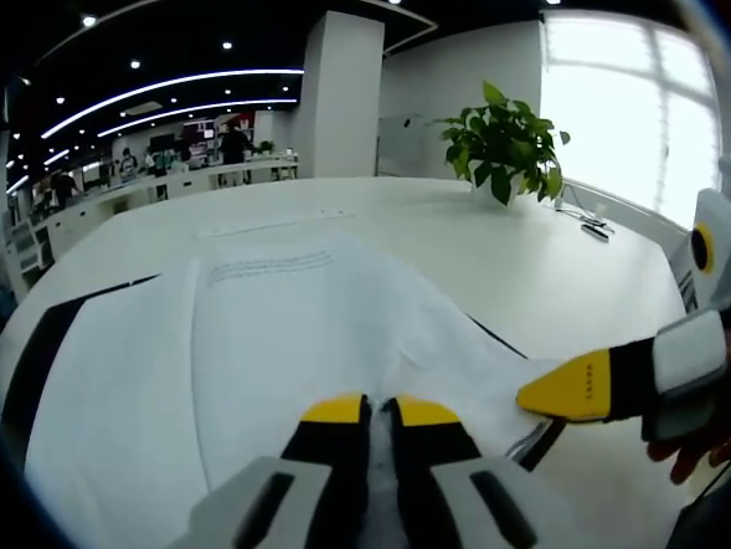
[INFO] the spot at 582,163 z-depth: 142.1 centimeters
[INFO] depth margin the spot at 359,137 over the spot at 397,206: 205.5 centimeters
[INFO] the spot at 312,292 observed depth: 20.6 centimeters
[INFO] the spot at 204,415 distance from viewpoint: 9.8 centimeters
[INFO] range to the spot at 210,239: 34.5 centimeters
